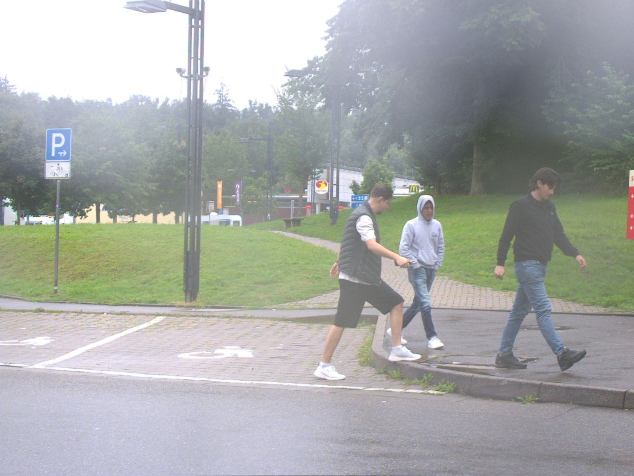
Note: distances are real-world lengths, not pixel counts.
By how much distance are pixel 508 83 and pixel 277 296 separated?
28791 mm

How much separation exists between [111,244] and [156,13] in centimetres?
845

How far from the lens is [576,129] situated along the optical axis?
142 ft

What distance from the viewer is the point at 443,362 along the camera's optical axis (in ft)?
43.9

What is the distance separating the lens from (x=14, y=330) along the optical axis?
769 inches

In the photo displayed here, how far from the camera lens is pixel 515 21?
40644mm

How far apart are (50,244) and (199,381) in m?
17.9

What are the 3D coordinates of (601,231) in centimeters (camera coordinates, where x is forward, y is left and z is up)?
(3016, -631, 13)

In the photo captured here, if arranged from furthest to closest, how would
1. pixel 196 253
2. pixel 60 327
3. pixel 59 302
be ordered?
pixel 196 253 → pixel 59 302 → pixel 60 327

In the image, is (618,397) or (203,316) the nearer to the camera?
(618,397)

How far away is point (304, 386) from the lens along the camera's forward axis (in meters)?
12.9

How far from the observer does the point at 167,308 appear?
73.5 ft

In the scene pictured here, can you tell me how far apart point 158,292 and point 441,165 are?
29736 millimetres

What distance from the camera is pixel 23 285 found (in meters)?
27.9

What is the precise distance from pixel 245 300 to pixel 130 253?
6.06m

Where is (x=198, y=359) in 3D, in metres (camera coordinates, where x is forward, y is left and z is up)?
(15.43, 1.35, -1.37)

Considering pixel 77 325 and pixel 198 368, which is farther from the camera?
pixel 77 325

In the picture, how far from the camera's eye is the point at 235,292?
24.2 metres

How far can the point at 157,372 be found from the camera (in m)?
14.4

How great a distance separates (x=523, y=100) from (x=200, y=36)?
24.3 m

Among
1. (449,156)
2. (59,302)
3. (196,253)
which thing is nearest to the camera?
(59,302)

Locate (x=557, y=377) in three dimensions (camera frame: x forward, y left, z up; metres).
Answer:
(11.95, -2.11, -1.22)

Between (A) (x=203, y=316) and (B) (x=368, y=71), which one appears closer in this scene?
(A) (x=203, y=316)
